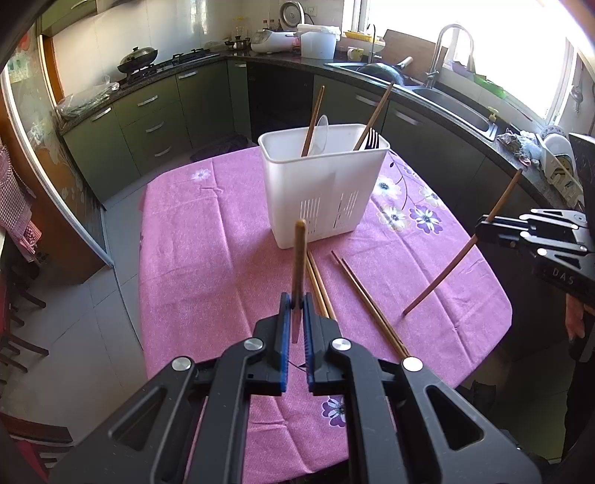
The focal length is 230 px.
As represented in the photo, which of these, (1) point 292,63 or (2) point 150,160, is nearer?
(1) point 292,63

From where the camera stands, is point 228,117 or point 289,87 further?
point 228,117

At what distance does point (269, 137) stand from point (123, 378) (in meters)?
1.23

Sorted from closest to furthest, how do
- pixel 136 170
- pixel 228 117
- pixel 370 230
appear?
pixel 370 230 < pixel 136 170 < pixel 228 117

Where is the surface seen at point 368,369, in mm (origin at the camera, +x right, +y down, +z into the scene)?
(25, 42, 66)

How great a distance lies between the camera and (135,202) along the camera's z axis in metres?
1.38

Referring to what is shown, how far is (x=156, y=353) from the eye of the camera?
23.6 centimetres

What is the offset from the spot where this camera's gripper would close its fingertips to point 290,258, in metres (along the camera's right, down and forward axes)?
(-0.007, -0.014, 0.197)

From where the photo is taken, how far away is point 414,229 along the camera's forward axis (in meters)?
0.37

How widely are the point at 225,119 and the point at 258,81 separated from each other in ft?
1.90

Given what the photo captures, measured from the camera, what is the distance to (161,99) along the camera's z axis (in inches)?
44.33

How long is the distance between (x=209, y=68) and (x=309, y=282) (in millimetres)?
1688

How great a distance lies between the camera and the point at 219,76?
1280mm

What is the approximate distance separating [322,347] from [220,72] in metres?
1.84

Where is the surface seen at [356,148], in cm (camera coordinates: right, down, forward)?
(8.0, -12.4, 27.3)

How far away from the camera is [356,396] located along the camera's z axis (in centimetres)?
5.5

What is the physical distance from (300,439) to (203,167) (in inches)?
20.13

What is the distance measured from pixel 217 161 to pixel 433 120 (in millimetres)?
693

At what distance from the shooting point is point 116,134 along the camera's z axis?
1.05 metres

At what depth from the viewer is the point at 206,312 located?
276mm

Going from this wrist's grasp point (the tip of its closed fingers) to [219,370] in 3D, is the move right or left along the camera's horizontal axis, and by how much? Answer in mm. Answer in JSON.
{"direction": "left", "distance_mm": 25}

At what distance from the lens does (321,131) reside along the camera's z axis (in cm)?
25.2

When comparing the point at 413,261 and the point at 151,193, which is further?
the point at 151,193

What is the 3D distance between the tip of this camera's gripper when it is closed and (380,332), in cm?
19.3

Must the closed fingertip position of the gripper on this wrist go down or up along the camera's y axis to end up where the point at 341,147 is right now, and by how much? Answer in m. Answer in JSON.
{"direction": "up", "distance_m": 0.160}

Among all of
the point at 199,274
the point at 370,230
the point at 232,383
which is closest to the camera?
the point at 232,383

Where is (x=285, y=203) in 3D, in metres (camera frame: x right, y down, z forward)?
(-0.011, -0.045, 0.253)
